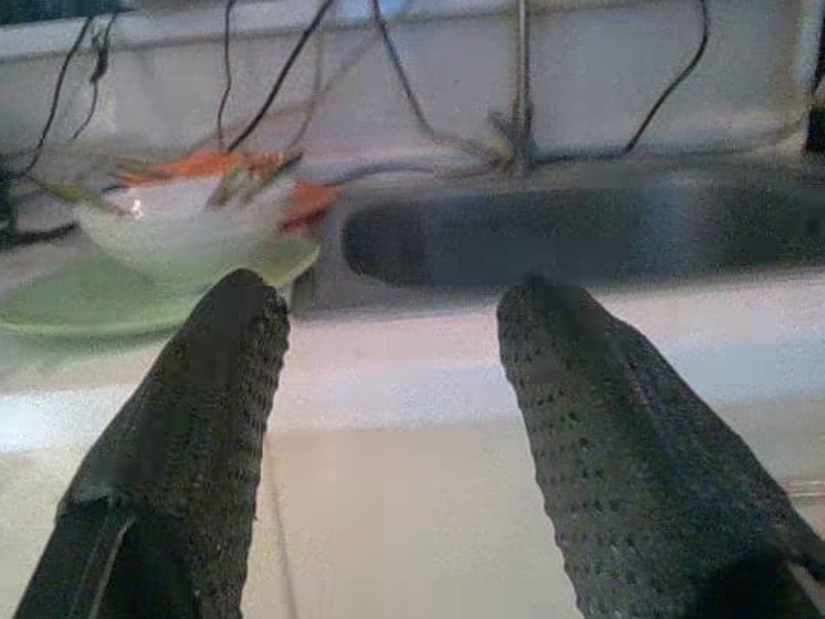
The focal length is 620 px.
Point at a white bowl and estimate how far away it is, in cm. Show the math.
Location: (174, 239)
Edges: (101, 248), (285, 218)
Span in pixels = sqrt((285 - 101)^2 + (248 - 218)^2) = 186 px
Physical span: about 12.4 cm
Depth = focal length * physical span / span in pixels = 620 * 12.4 / 186 = 41.3 cm
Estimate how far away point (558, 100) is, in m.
0.794
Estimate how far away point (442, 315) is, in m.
0.362
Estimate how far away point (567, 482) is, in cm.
7.9
